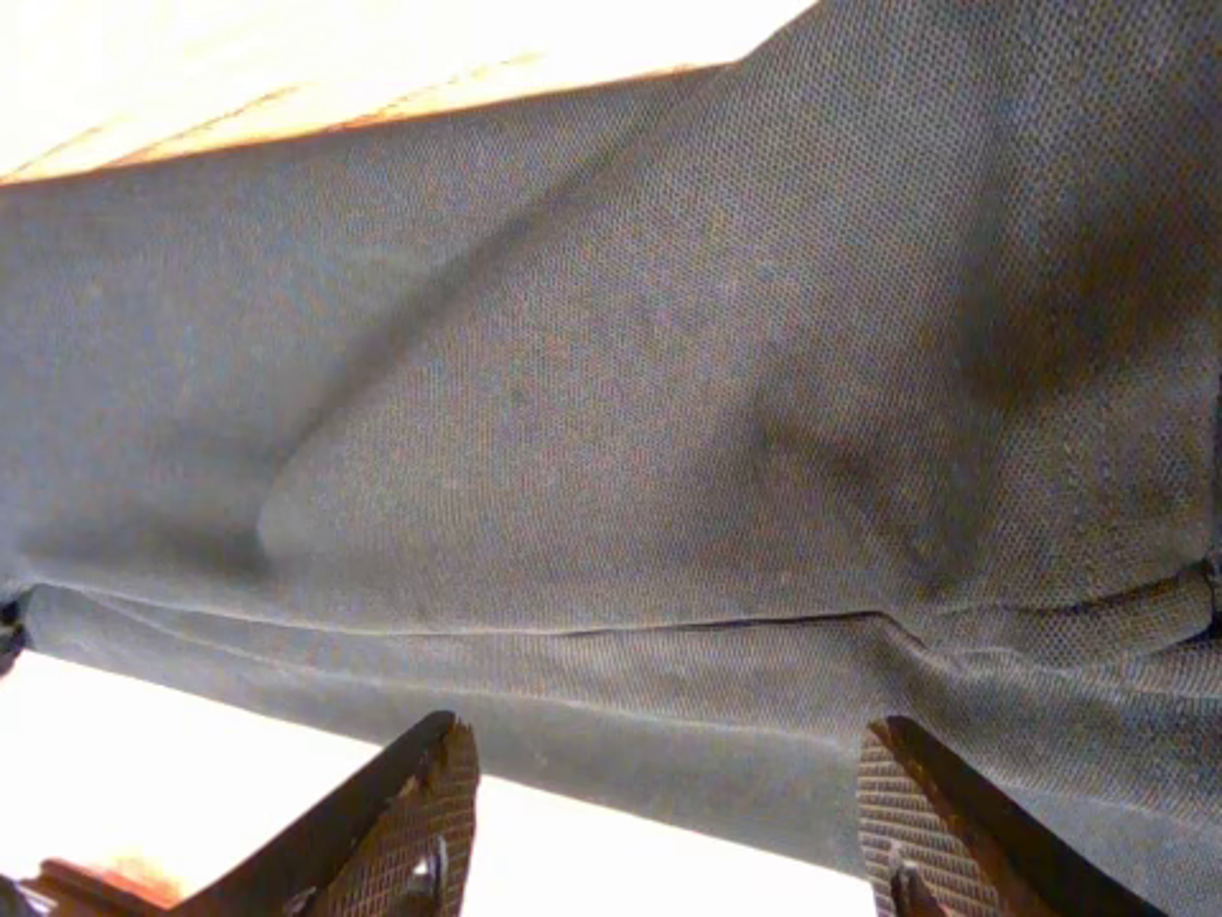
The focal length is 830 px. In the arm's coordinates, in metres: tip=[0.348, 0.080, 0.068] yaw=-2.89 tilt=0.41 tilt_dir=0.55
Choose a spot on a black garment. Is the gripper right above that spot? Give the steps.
Black garment: at (719, 411)
Where the gripper would land: (805, 481)
Error right in the image ~ -0.017 m
Error up in the image ~ 0.010 m
Image right, in the arm's axes = (cos(yaw), sin(yaw)) = (cos(-2.89), sin(-2.89)) = (-0.969, -0.249)
Image up, in the arm's axes = (-sin(yaw), cos(yaw)) = (0.249, -0.969)
Move = error right * image right + error up * image up = -0.017 * (-0.969, -0.249) + 0.010 * (0.249, -0.969) = (0.019, -0.005) m
New position = tip + move = (0.348, 0.080) + (0.019, -0.005) = (0.367, 0.075) m
Length of the move = sqrt(0.019**2 + (-0.005)**2) = 0.01965 m
Lined up (within 0.02 m)? 0.01965 < 0.02, so yes
